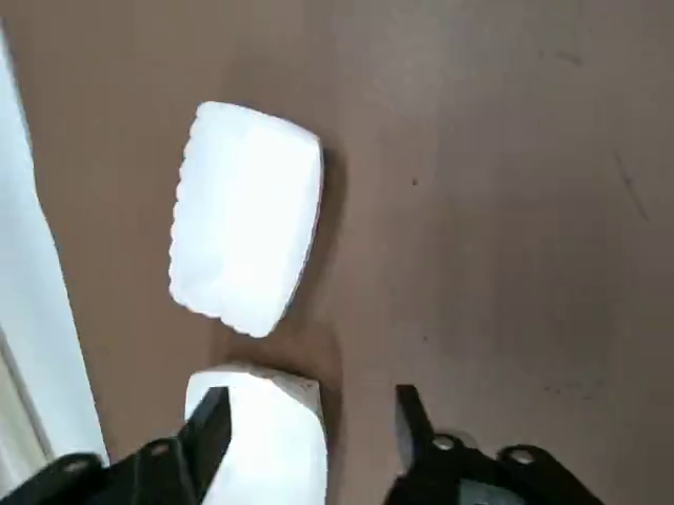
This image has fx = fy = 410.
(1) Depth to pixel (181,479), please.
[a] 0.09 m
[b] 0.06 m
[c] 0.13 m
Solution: [a]
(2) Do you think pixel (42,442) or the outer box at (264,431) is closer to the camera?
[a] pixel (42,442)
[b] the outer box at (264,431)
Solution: [b]
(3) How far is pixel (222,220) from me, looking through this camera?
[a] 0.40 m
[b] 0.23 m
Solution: [b]
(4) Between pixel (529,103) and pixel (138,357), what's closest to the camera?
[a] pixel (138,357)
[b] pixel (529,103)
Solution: [b]
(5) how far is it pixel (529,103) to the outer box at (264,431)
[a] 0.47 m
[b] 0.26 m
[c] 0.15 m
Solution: [b]
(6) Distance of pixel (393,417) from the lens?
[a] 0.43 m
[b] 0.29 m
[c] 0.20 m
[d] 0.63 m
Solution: [b]
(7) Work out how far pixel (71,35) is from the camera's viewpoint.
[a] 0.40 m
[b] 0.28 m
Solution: [b]
